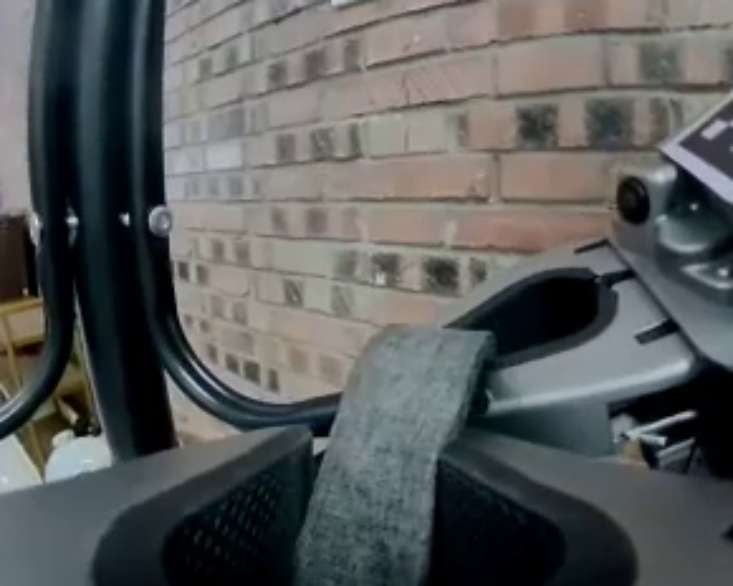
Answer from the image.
Please compare the pole at column 107, row 104 and the point at column 476, row 162 and say which is nearer to the camera.

Should be the pole at column 107, row 104.

From the camera, how far is the point at column 630, row 198?

Around 11.8cm.

If you stretched a string from the pole at column 107, row 104 straight to the point at column 175, row 77, how long would it be?

My estimate is 74.5cm.

Which is farther out, the point at column 458, row 269 or the point at column 241, row 221?

The point at column 241, row 221 is the more distant one.

Find the distance between the point at column 34, row 77 and the camera.

Depth: 9.6cm.

